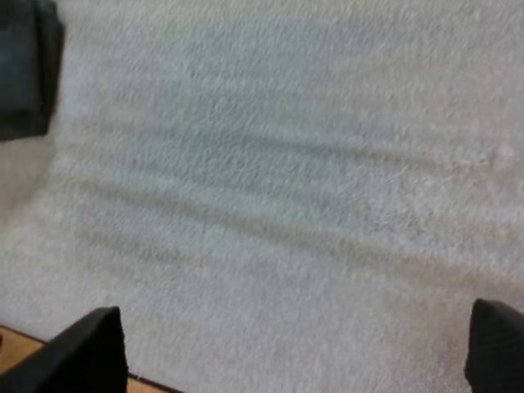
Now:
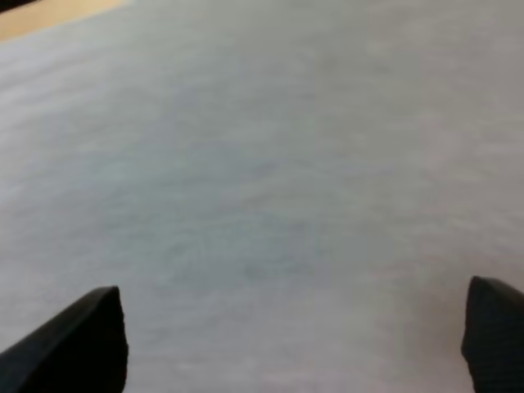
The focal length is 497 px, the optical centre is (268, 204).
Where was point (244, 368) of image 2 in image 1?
[378, 90]
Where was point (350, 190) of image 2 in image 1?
out of view
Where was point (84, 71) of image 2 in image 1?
out of view
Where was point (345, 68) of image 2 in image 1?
out of view
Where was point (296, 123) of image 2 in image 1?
out of view
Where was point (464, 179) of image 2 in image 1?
out of view
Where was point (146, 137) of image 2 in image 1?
out of view
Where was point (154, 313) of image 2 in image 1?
[288, 33]
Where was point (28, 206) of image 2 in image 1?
out of view
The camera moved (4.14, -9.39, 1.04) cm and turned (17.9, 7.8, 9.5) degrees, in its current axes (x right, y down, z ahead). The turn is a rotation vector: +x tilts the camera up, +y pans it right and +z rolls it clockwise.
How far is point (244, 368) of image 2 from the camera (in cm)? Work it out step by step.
Match in image 1: (378, 90)
Lens distortion: small
Without the rotation = (378, 90) rotated by (-17.9, -7.8, -9.5) degrees = (300, 237)
Disparity in y = 237 - 368 = -131 px
Pixels from centre = 237 - 204 = 33 px
Depth = (focal length × move down - pixels from centre × move ahead) / disparity = (497 × (-9.39) - 33 × 1.04) / (-131) = (-4666.83 - 34.32) / (-131) = -4701.15 / (-131) = 35.9 cm
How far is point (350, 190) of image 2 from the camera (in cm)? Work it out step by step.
Match in image 1: out of view, so can't triangulate
Estimated depth ≈ 38.4 cm
